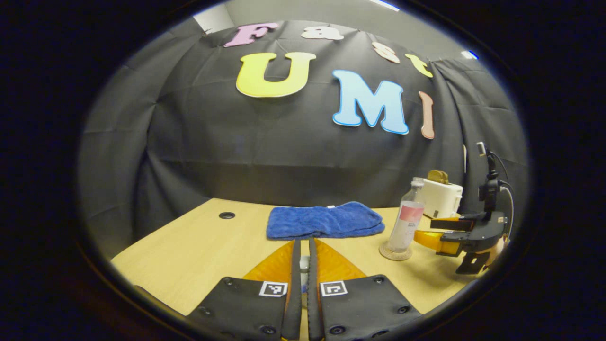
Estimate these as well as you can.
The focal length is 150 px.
Input: distance from camera to point [347, 267]?
a. 5 inches
b. 3 inches
Output: b
Input: Estimate the true distance between point [263, 232] and point [328, 233].
a. 7 inches
b. 2 inches
c. 4 inches
Output: a
Input: Check which of point [377, 277] and point [238, 262] is farther from the camera.
a. point [377, 277]
b. point [238, 262]
Output: b
